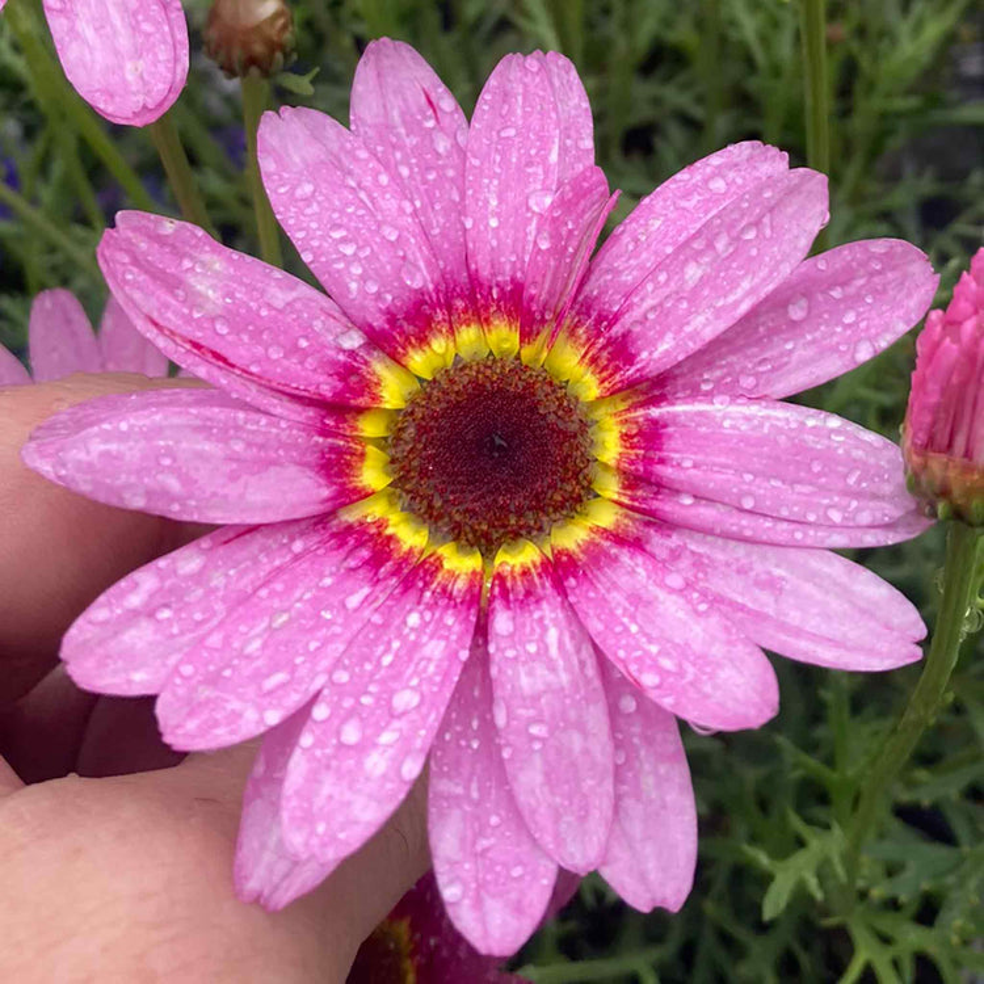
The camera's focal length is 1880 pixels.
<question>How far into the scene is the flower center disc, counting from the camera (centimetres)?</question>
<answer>It's roughly 15 cm from the lens.</answer>
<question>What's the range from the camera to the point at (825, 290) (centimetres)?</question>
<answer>That's 14 cm.</answer>
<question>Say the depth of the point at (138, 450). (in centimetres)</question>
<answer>Depth: 13 cm.</answer>
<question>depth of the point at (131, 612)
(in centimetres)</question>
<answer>Its depth is about 13 cm.</answer>
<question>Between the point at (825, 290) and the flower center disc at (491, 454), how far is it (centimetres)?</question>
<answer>Roughly 3 cm.</answer>
